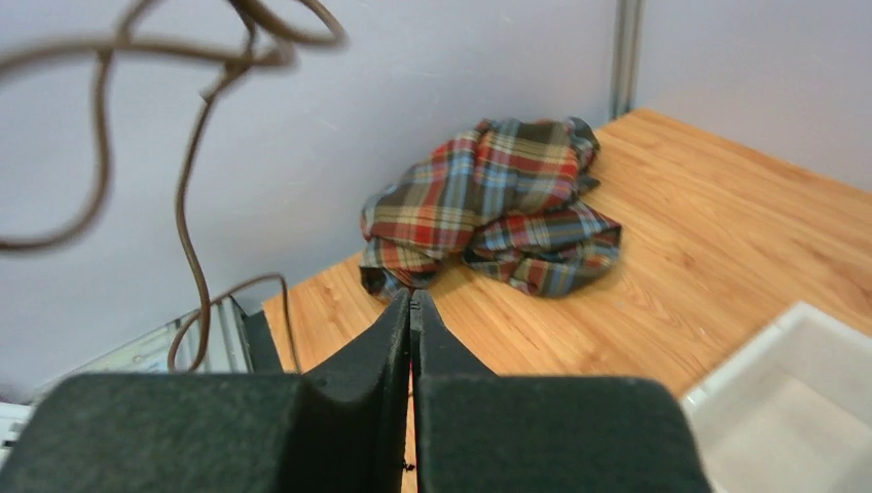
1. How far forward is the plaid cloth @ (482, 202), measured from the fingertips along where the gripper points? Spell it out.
Eleven inches.
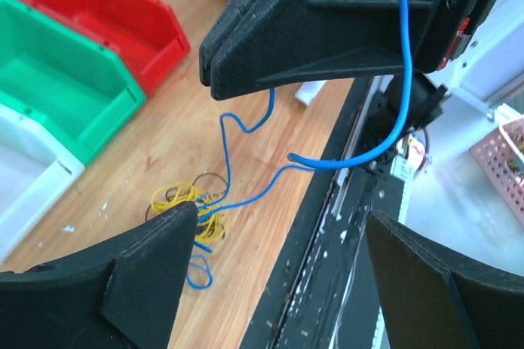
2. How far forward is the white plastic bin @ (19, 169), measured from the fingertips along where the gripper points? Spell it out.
Six inches.
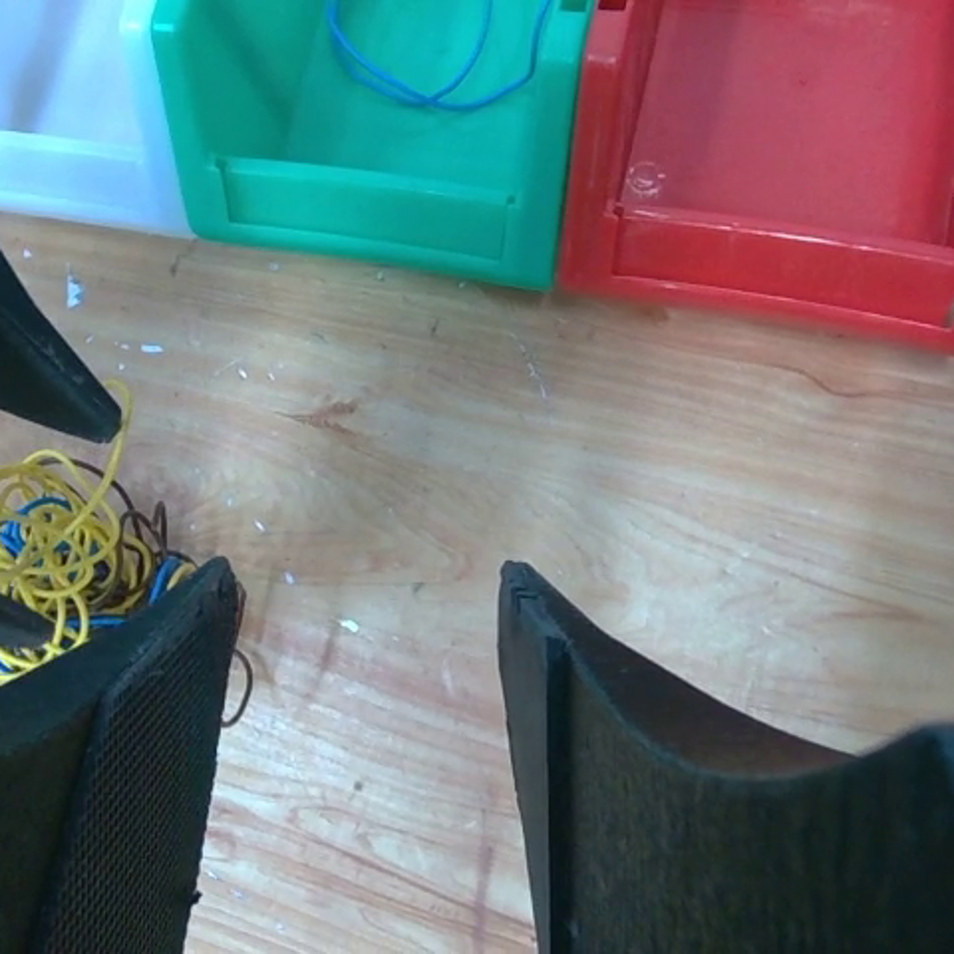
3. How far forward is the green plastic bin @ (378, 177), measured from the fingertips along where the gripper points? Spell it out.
Six inches.
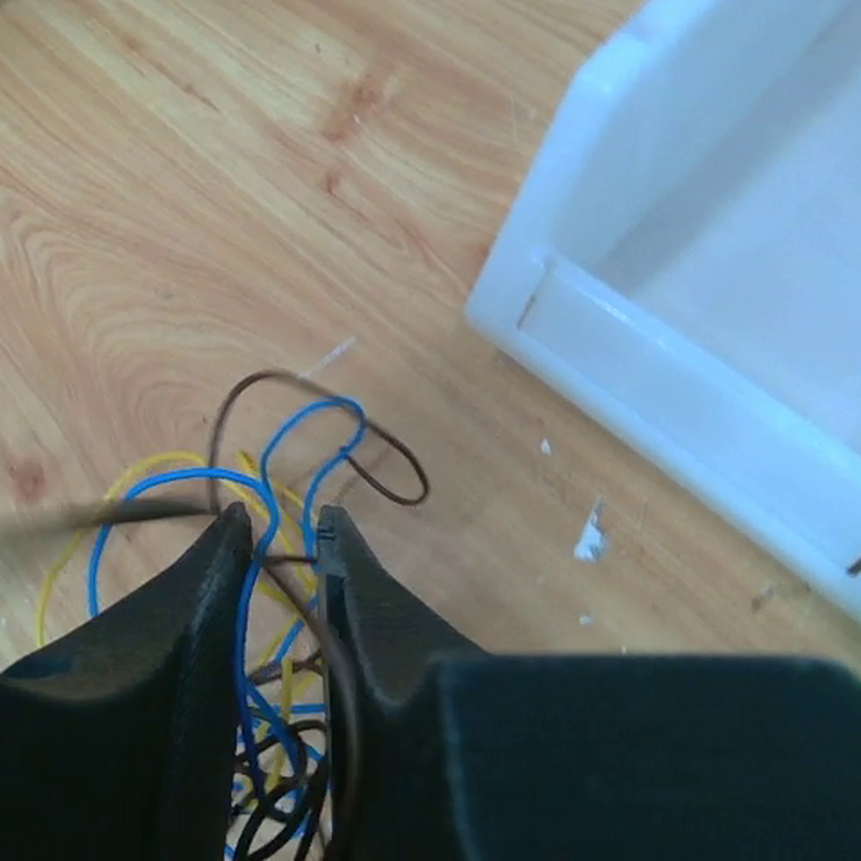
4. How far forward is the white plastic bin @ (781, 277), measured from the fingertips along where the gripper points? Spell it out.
Four inches.
